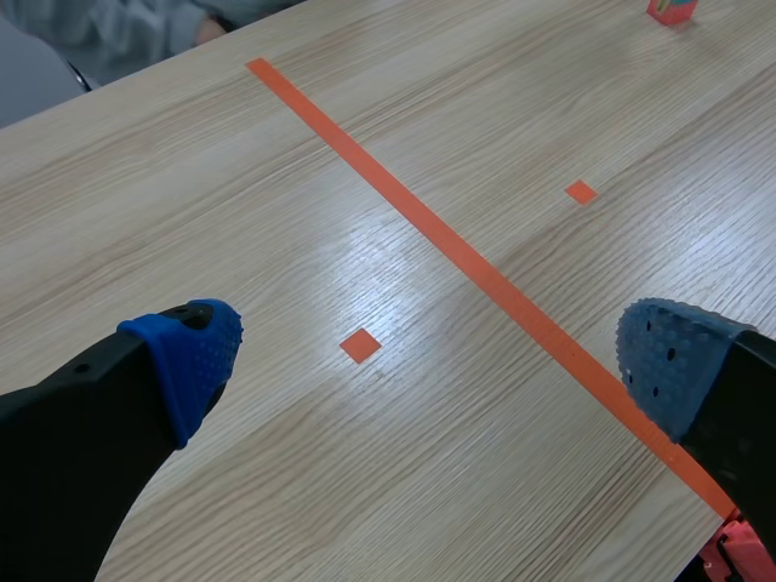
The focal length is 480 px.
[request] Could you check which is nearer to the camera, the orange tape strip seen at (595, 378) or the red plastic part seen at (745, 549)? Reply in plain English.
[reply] When the orange tape strip seen at (595, 378) and the red plastic part seen at (745, 549) are compared by distance to the camera, the closer is the red plastic part.
